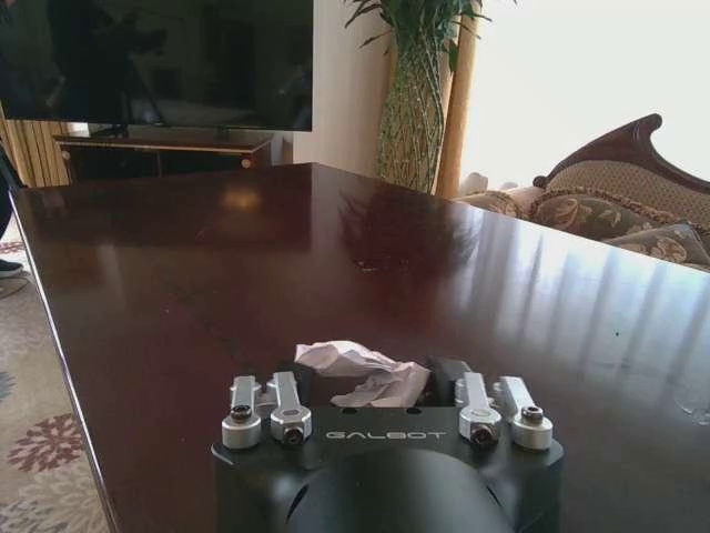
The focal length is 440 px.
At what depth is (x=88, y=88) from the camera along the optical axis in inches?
84.10

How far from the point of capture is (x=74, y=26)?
2.028 metres

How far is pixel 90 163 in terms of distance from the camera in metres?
2.218

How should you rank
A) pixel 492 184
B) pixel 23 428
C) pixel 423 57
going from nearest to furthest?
pixel 23 428 → pixel 423 57 → pixel 492 184

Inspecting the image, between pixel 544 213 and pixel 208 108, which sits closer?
pixel 544 213

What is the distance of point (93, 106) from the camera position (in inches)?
85.42

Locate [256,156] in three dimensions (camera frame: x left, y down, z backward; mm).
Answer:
(477, -579, -2218)

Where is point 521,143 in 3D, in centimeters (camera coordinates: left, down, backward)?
(-90.6, -66.3, -228.6)

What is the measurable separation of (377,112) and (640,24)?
4.612ft

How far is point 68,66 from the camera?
2.094 m

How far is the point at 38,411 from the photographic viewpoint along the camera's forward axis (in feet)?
4.218

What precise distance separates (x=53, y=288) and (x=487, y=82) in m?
2.521

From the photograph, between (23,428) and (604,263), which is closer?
(604,263)

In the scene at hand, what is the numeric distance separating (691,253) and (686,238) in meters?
0.062

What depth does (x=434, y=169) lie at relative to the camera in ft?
6.672

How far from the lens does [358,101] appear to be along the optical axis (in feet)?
8.661

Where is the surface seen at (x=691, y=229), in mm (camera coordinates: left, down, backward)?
(-908, -107, -1146)

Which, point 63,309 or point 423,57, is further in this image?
point 423,57

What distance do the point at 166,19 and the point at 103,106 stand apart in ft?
1.769

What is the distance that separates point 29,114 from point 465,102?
89.74 inches

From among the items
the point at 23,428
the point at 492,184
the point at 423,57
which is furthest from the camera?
the point at 492,184

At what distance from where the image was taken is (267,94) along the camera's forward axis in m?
2.156

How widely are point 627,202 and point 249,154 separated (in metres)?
1.616
